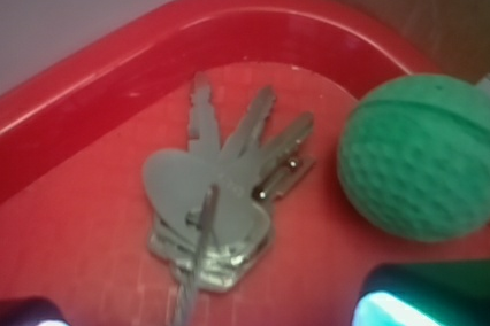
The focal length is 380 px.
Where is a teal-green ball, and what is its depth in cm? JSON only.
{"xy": [426, 157], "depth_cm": 7.6}
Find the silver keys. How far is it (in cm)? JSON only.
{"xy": [211, 199], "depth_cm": 10.1}
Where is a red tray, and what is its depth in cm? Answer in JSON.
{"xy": [102, 78], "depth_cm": 10.2}
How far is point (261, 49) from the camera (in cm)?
12.3
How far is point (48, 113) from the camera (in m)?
0.097
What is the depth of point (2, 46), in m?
0.088
